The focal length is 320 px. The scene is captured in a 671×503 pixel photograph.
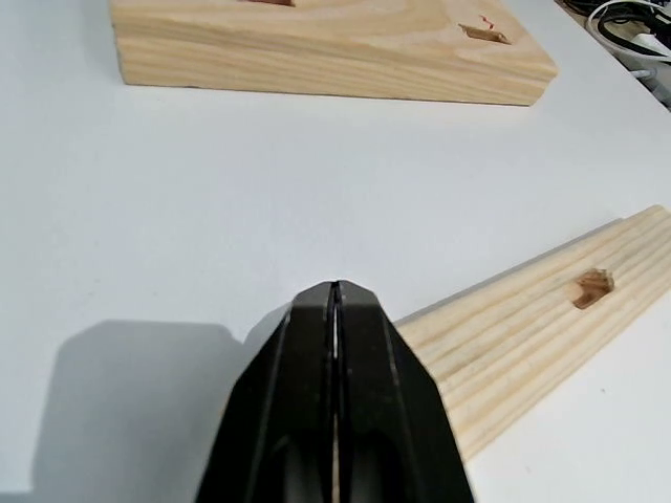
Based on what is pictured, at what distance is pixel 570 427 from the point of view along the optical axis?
0.377 ft

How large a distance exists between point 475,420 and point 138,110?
159 mm

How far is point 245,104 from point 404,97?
8.8 centimetres

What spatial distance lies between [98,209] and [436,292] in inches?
4.75

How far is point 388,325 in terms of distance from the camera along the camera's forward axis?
78 mm

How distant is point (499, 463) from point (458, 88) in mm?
186

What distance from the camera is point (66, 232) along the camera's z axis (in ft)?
0.31

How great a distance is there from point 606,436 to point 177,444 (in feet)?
0.48

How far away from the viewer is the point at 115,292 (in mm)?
90

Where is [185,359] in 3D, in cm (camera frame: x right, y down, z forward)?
(-4.1, 2.5, 8.7)

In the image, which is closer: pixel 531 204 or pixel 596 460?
pixel 596 460

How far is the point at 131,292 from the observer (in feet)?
0.30

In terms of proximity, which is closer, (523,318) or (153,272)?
(153,272)

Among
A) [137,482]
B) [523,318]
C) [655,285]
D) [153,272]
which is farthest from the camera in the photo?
[655,285]

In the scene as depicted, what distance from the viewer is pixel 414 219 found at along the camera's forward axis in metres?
0.14

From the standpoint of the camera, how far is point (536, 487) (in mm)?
100

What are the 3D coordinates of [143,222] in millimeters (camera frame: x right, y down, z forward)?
(-62, -15, 102)

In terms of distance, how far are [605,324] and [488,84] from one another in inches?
5.76

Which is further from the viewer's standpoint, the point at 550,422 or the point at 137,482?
the point at 550,422

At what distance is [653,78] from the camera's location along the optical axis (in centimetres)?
33.6

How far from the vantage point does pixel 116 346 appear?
8.4 cm

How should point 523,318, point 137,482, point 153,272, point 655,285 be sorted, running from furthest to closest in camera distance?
point 655,285 > point 523,318 > point 153,272 > point 137,482

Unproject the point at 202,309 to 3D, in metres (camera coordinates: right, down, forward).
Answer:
(-0.040, 0.012, 0.095)
